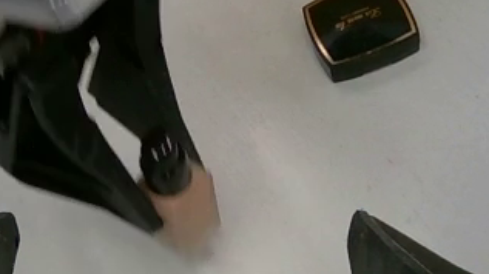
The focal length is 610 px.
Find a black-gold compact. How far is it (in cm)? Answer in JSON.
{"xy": [363, 26], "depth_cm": 40.3}
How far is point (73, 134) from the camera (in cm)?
25.0
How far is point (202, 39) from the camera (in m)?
0.471
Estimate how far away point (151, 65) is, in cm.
27.7
